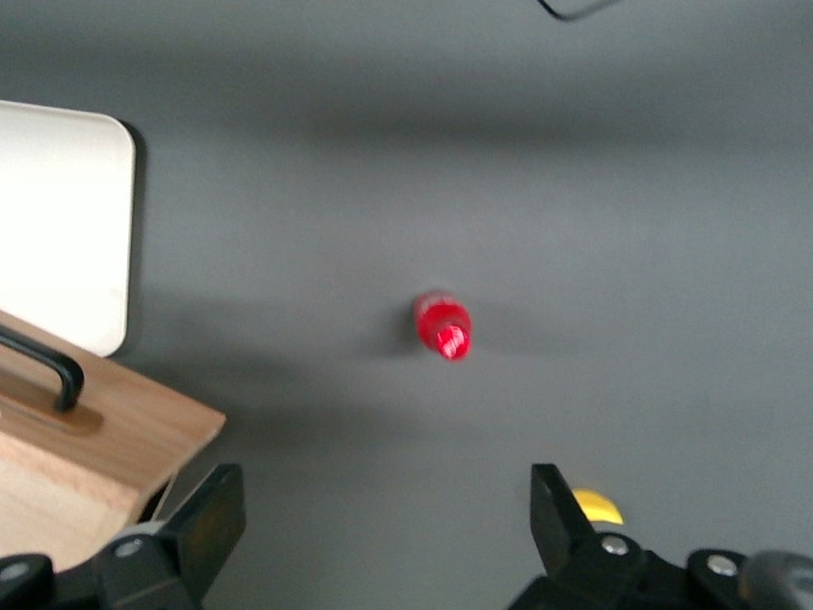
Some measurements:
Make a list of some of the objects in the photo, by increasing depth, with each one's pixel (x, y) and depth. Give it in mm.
1. wooden box: [70, 481]; 274 mm
2. red bottle: [443, 324]; 414 mm
3. white tray: [66, 177]; 538 mm

